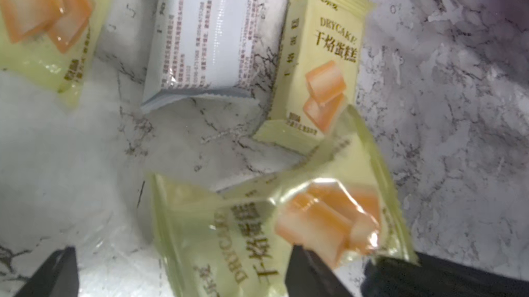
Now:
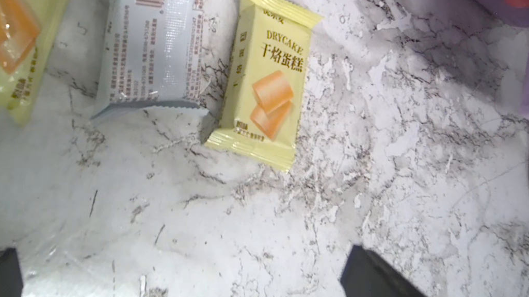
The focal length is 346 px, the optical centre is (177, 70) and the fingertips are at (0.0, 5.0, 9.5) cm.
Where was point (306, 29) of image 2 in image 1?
[359, 18]
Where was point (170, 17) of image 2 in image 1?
out of view
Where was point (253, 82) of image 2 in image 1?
[306, 71]
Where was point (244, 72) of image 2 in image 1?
[297, 61]
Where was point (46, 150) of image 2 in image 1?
[94, 137]
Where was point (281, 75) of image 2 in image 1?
[335, 66]
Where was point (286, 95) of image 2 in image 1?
[339, 87]
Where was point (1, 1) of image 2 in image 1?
out of view
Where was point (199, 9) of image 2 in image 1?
out of view
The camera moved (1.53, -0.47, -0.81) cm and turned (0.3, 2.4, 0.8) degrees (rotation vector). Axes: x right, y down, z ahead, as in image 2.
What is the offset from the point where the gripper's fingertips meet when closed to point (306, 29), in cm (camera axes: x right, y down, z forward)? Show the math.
Same point in image 1: (359, 18)
Lens distortion: small
With the camera's turn undone = (359, 18) rotated by (-0.3, -2.4, -0.8) degrees = (340, 19)
Shift in x = 340 − 306 = 34 px
Pixels from centre = 340 − 177 = 163 px
Depth = (focal length × move right − pixels from centre × move ahead) / shift = (346 × 1.53 − 163 × (-0.81)) / 34 = (529.38 − (-132.03)) / 34 = 661.41 / 34 = 19.5 cm
Right of the camera = (x − centre x) × depth / focal length = (306 − 177) × 19.5 / 346 = 7.3 cm
Down from the camera = (y − centre y) × depth / focal length = (29 − 70) × 19.5 / 346 = -2.3 cm
Offset = (right, down, depth) − fingertips = (7.3, -2.3, 19.5) − (0.0, 5.0, 9.5) = (7.3, -7.3, 10.0) cm
Between the fingers? no
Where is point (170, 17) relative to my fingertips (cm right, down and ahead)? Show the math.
Same point in image 1: out of view, so can't triangulate
Estimated depth ≈ 14.1 cm
Right of the camera ≈ -0.3 cm
Down from the camera ≈ -2.0 cm
Offset = (right, down, depth) − fingertips = (-0.3, -2.0, 14.1) − (0.0, 5.0, 9.5) = (-0.3, -7.0, 4.6) cm
Between the fingers? no
